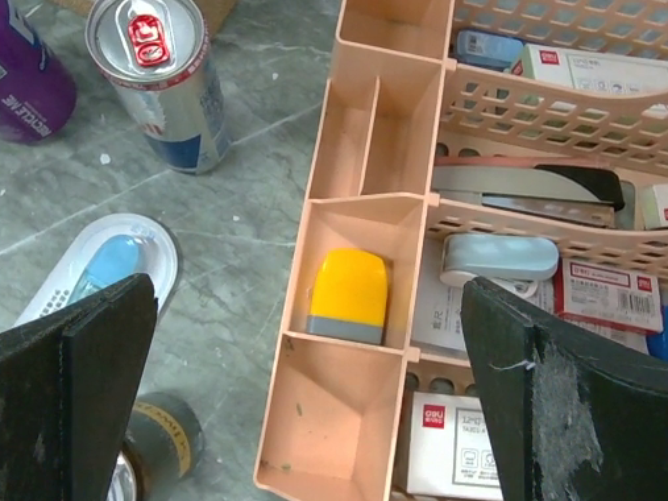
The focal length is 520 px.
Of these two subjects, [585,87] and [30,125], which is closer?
[30,125]

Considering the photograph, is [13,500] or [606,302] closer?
[13,500]

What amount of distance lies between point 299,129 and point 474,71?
0.129 metres

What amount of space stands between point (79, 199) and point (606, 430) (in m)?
0.339

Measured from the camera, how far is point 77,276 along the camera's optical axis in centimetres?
32.7

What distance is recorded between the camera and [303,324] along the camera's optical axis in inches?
12.24

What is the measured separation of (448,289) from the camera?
0.339m

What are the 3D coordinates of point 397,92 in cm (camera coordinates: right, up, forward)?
(4.0, 10.0, 32.4)

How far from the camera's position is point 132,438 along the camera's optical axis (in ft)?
0.648

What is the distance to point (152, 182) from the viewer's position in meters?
0.345

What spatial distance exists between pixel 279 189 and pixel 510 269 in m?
0.158

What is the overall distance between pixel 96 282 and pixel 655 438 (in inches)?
12.08

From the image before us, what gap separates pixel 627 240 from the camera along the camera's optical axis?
11.08 inches

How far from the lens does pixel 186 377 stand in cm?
32.8

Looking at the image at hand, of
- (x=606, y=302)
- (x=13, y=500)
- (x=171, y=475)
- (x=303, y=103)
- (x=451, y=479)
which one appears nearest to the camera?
(x=13, y=500)

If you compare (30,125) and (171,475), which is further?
(30,125)

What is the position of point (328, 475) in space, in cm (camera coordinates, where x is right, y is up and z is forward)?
(-0.3, -13.8, 32.6)

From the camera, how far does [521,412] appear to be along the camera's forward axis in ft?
0.358

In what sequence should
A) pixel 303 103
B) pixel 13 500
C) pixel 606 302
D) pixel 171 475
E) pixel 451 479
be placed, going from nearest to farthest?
1. pixel 13 500
2. pixel 171 475
3. pixel 451 479
4. pixel 606 302
5. pixel 303 103

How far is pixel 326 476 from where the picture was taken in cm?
32.3

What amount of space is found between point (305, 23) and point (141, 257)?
0.678ft

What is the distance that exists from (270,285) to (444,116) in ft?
0.534

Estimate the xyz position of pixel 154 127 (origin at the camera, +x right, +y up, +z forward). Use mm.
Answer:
(-94, 65, 267)
